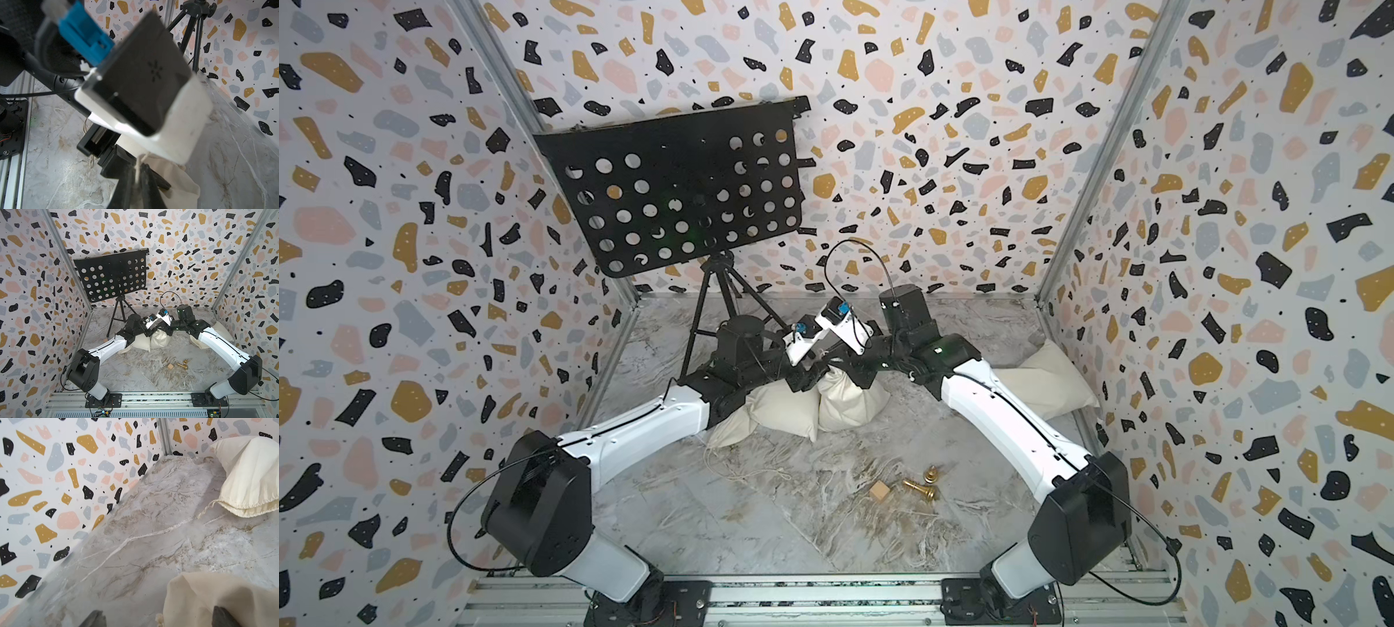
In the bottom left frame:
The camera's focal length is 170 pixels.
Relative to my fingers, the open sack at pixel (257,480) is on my right.
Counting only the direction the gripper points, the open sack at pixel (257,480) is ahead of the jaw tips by 12.5 inches.
